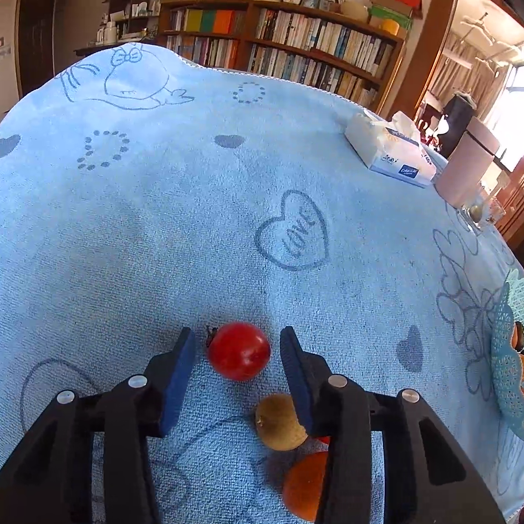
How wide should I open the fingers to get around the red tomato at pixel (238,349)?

About 1.1in, judging by the image.

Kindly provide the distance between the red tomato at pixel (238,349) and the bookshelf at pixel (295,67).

~57.9in

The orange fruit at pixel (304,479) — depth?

About 3.0in from the camera.

